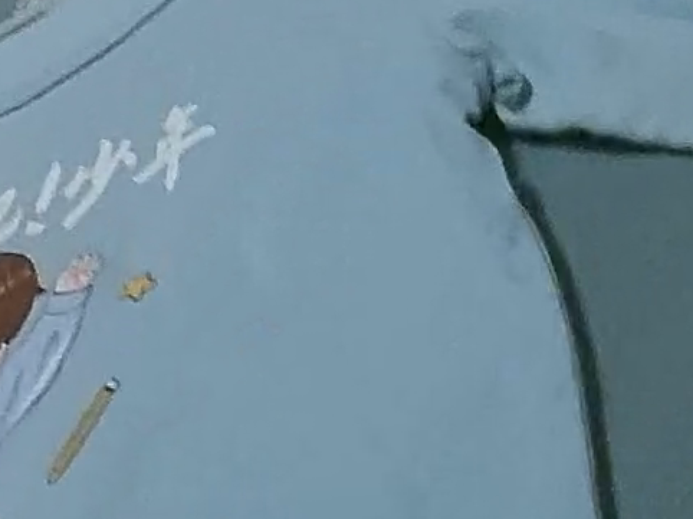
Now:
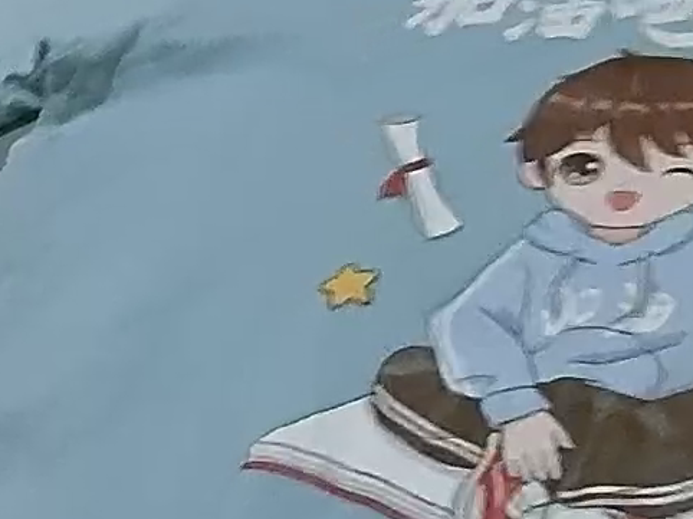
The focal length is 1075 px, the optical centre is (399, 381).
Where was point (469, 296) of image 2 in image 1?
out of view
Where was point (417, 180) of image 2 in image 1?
out of view
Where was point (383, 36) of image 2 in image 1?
out of view
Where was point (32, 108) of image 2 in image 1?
out of view
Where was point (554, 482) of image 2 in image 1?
out of view
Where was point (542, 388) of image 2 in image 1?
out of view
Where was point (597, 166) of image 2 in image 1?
out of view
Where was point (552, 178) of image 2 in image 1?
out of view
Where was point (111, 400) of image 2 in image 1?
out of view
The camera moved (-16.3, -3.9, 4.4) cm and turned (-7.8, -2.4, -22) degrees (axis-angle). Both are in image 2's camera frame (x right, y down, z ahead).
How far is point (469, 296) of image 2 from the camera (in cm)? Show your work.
In image 1: out of view, so can't triangulate
Estimated depth ≈ 24.9 cm
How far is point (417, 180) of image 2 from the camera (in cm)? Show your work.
In image 1: out of view, so can't triangulate
Estimated depth ≈ 27.5 cm
